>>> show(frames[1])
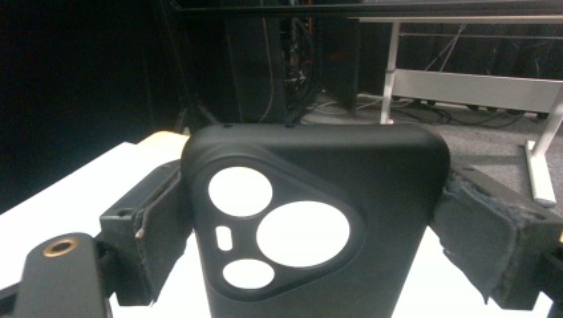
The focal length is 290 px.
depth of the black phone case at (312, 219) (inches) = 3
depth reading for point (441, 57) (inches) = 63
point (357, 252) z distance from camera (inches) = 4
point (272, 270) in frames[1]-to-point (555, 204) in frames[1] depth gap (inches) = 44
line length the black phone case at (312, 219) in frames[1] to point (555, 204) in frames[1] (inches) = 64
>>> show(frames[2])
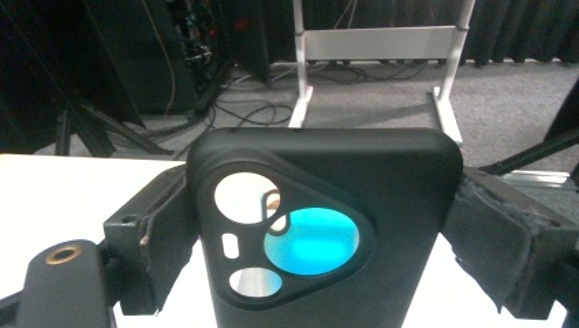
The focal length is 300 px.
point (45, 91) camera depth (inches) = 50
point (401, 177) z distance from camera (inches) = 3
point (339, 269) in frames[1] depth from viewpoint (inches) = 4
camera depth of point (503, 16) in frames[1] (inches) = 31
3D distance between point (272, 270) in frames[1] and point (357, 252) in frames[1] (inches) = 1
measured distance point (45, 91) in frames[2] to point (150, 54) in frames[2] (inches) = 19
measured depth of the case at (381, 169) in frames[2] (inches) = 3
